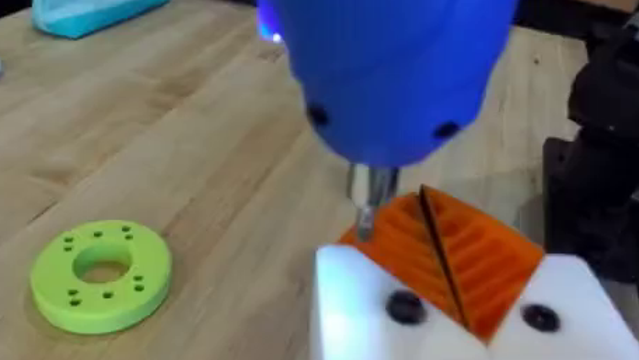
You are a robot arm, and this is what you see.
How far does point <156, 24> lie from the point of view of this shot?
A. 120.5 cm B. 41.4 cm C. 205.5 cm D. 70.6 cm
D.
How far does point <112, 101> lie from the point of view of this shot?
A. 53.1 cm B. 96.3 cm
A.
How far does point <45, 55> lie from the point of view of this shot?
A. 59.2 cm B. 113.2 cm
A.
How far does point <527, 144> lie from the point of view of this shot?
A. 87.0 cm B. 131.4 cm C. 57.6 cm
C.
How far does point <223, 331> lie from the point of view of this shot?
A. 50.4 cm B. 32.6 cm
B.
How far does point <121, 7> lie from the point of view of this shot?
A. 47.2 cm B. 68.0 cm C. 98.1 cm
B.
